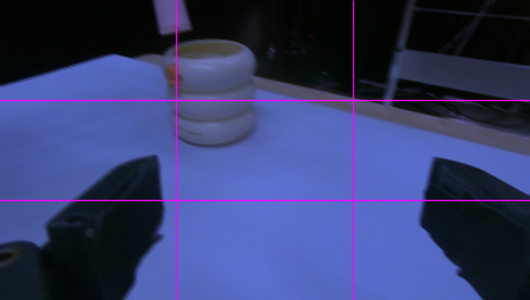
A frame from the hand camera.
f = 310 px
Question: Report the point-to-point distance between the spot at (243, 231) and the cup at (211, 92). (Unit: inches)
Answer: About 5.8 inches.

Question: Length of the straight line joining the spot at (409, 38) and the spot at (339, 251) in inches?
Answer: About 70.8 inches.

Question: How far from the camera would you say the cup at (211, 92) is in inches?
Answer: About 12.6 inches.

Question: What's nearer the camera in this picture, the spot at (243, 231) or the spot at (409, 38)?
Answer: The spot at (243, 231).

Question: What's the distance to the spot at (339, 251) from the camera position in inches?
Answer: About 9.3 inches.

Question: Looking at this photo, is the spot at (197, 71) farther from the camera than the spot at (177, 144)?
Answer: Nope.

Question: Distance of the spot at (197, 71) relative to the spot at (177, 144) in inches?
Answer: About 3.8 inches.

